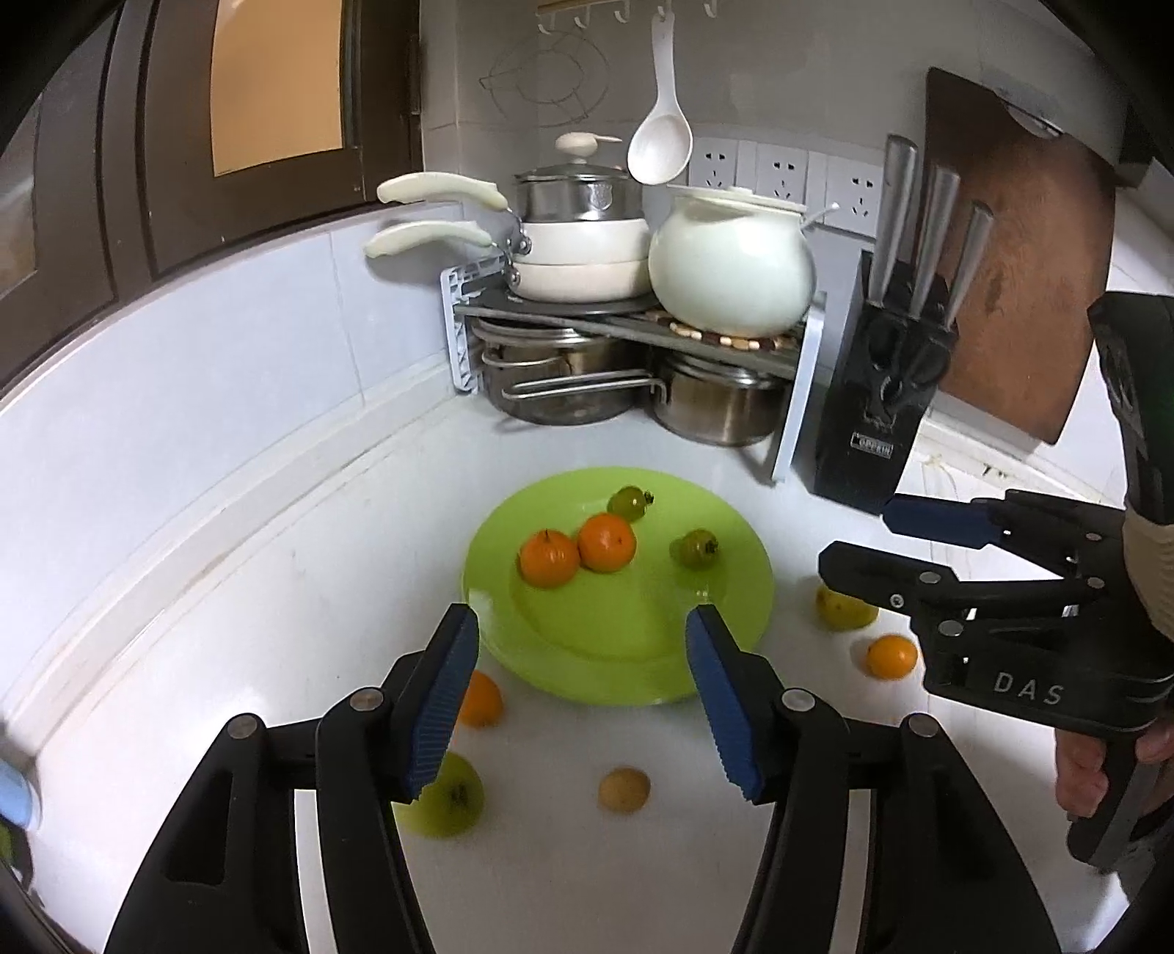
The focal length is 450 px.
- If the black knife block near (894, 359) slid steadily leftward across the picture while the green apple near (446, 809) stayed put, would their side-to-side gap shrink at first?
= yes
- If the green apple near (446, 809) is dragged toward the black knife block near (894, 359), which side of the green apple near (446, 809) trails, left or right?
= left
- To line the orange near (605, 538) up horizontally with the yellow fruit near (841, 610) in the image, which way should it slide, left or right?
= right
- If you sort the yellow fruit near (841, 610) and the orange near (605, 538) by negative x ascending, which is at index 0, the orange near (605, 538) or the yellow fruit near (841, 610)?
= the yellow fruit
- If the camera moved only as far as the orange near (605, 538) is away, would it still fall short of the green apple near (446, 809)?
= no
